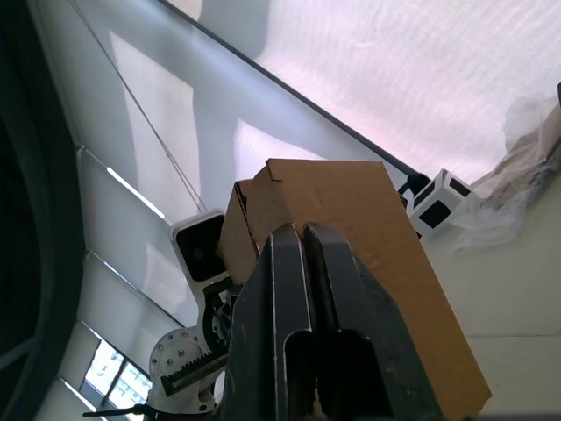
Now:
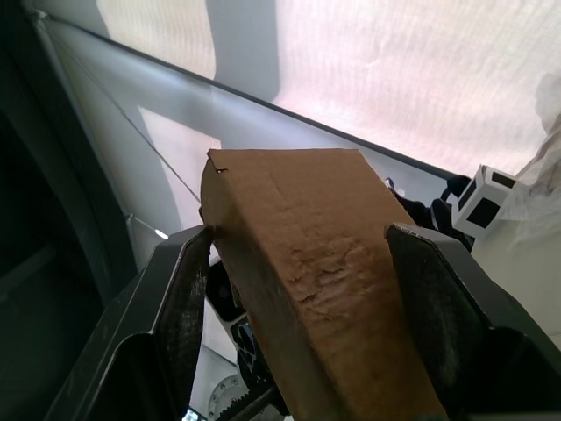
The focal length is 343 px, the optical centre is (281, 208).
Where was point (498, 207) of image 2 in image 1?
[449, 212]
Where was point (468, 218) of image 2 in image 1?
[420, 216]
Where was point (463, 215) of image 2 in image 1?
[416, 212]
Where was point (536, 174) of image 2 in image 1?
[491, 189]
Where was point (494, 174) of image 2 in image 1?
[453, 180]
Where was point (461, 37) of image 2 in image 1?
[453, 38]
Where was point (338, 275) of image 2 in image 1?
moved
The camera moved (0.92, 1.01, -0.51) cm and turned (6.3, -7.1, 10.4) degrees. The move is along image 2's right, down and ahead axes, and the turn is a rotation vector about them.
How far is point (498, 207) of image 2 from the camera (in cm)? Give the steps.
Same point in image 1: (449, 212)
Lens distortion: small
Corrected for the turn = (449, 212) rotated by (-6.3, 7.1, -10.4) degrees = (507, 215)
Disparity in x = 507 − 498 = 9 px, too small to triangulate
Depth ≈ 61.8 cm
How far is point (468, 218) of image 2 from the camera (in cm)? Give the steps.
Same point in image 1: (420, 216)
Lens distortion: small
Corrected for the turn = (420, 216) rotated by (-6.3, 7.1, -10.4) degrees = (476, 224)
Disparity in x = 476 − 468 = 8 px, too small to triangulate
Depth ≈ 64.5 cm
